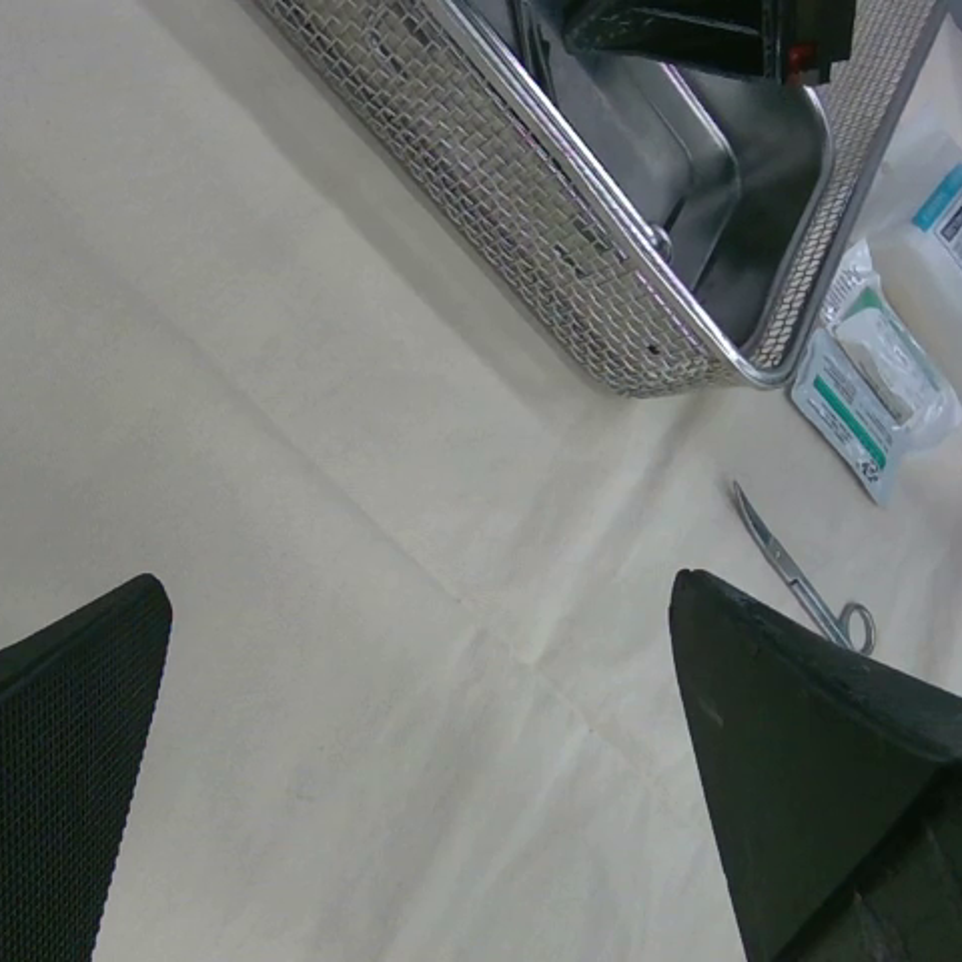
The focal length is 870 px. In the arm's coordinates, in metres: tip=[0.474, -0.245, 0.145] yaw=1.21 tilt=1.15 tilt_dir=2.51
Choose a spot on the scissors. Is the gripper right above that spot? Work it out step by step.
Scissors: at (796, 580)
Spot straight below the gripper: (204, 619)
Gap right in the picture ≈ 0.288 m
Gap up in the picture ≈ 0.026 m
Picture right, in the arm's axes = (cos(yaw), sin(yaw)) = (cos(1.21), sin(1.21)) = (0.353, 0.936)
Picture up, in the arm's axes = (-sin(yaw), cos(yaw)) = (-0.936, 0.353)
Move = gap right × picture right + gap up × picture up = 0.288 × (0.353, 0.936) + 0.026 × (-0.936, 0.353) = (0.077, 0.279) m
New position = tip + move = (0.474, -0.245) + (0.077, 0.279) = (0.551, 0.034) m
Distance to move = √(0.077² + 0.279²) = 0.289 m
Lined up (within 0.02 m)? 0.289 ≥ 0.02, so no
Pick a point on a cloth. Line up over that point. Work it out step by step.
Cloth: at (31, 321)
Spot straight below the gripper: (204, 619)
Gap right in the picture ≈ -0.055 m
Gap up in the picture ≈ 0.078 m
Picture right, in the arm's axes = (cos(yaw), sin(yaw)) = (cos(1.21), sin(1.21)) = (0.353, 0.936)
Picture up, in the arm's axes = (-sin(yaw), cos(yaw)) = (-0.936, 0.353)
Move = gap right × picture right + gap up × picture up = -0.055 × (0.353, 0.936) + 0.078 × (-0.936, 0.353) = (-0.092, -0.024) m
New position = tip + move = (0.474, -0.245) + (-0.092, -0.024) = (0.382, -0.269) m
Distance to move = √((-0.092)² + (-0.024)²) = 0.095 m
Lined up already (within 0.02 m)? 0.095 ≥ 0.02, so no
